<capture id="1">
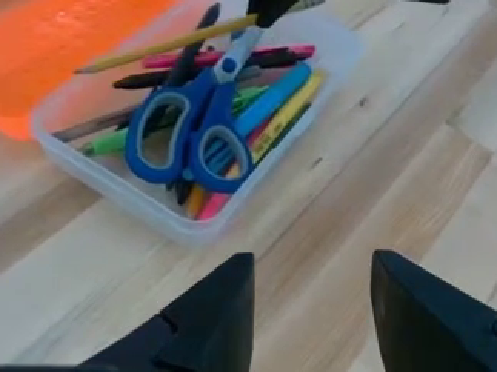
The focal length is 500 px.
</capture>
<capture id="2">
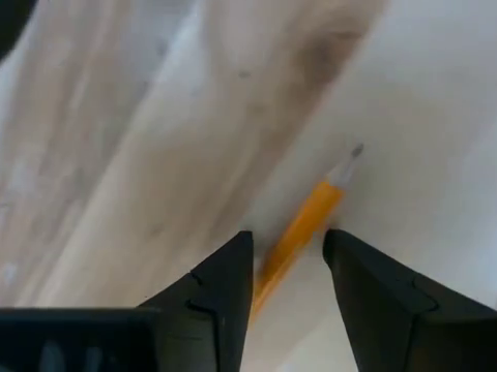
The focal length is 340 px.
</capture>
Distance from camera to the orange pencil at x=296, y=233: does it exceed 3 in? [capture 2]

yes

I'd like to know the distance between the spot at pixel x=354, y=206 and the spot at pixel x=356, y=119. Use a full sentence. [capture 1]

The vector from the spot at pixel x=354, y=206 to the spot at pixel x=356, y=119 has a length of 3.2 in.

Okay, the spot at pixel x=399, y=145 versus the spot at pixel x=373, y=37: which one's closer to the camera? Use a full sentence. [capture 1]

Looking at the spot at pixel x=399, y=145 and the spot at pixel x=373, y=37, the camera sits closer to the spot at pixel x=399, y=145.

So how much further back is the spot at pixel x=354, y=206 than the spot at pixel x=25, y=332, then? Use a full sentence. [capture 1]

The spot at pixel x=354, y=206 sits deeper in the scene than the spot at pixel x=25, y=332, by 2.6 in.

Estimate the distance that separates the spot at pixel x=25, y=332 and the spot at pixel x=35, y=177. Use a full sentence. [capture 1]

The spot at pixel x=25, y=332 and the spot at pixel x=35, y=177 are 3.9 in apart.

